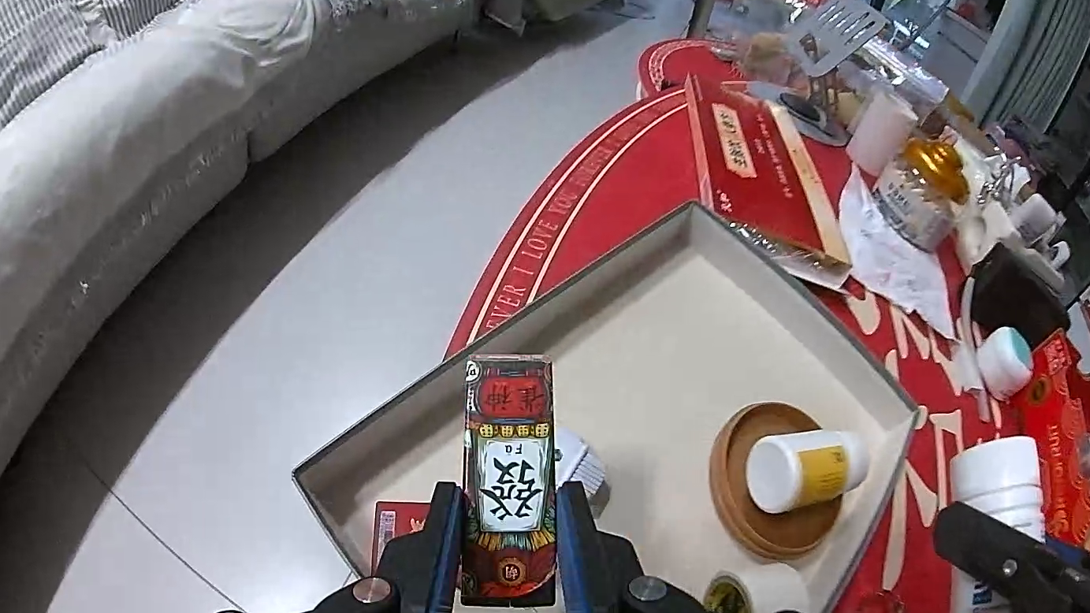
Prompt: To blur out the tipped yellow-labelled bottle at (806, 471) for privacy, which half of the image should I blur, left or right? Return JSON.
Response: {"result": "right"}

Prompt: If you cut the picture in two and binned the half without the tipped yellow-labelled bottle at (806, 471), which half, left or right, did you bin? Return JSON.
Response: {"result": "left"}

